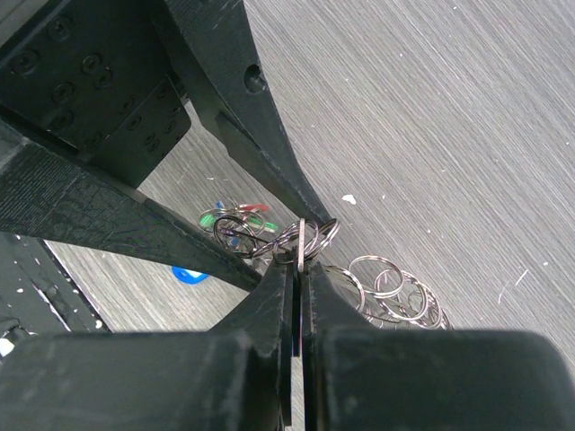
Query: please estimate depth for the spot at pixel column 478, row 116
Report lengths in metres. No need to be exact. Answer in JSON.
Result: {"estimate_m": 0.32}
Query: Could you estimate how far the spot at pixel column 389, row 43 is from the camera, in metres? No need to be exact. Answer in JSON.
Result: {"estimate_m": 0.32}
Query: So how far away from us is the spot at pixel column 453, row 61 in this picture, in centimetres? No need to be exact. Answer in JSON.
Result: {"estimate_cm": 32}
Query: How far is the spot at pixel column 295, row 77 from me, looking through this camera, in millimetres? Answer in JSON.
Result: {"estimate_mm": 306}
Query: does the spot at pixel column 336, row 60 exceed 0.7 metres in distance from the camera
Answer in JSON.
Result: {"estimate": false}
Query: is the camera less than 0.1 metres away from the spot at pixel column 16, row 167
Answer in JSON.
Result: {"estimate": true}
